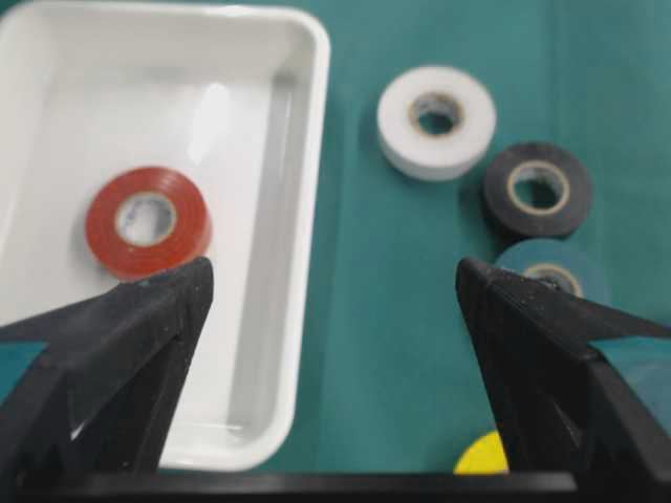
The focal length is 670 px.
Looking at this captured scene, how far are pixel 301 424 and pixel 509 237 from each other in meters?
0.17

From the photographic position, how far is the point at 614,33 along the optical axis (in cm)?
48.6

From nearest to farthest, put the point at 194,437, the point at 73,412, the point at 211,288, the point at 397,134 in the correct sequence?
the point at 73,412 → the point at 211,288 → the point at 194,437 → the point at 397,134

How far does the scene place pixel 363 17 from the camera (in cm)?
49.7

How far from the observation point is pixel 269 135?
458mm

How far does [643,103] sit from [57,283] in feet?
1.35

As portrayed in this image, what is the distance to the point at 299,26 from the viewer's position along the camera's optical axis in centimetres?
44.4

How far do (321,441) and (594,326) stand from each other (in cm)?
28.7

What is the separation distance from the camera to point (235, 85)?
47.5 centimetres

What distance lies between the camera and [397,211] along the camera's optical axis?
433 millimetres

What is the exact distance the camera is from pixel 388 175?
44.4cm

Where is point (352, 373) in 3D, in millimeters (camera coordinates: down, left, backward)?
(75, -15, -391)

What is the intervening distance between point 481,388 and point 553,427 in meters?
0.27

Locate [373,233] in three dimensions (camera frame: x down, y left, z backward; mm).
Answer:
(-8, -30, -428)

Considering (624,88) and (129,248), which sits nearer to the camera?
(129,248)

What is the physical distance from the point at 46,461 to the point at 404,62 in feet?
1.42

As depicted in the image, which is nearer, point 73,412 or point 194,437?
point 73,412

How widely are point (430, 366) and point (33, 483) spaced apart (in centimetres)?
32.5

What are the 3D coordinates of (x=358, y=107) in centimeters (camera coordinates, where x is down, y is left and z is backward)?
(-9.7, -2.2, -46.6)

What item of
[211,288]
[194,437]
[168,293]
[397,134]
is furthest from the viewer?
[397,134]

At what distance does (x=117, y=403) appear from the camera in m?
0.13

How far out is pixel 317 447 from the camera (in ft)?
1.23

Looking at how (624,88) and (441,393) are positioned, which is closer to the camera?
(441,393)
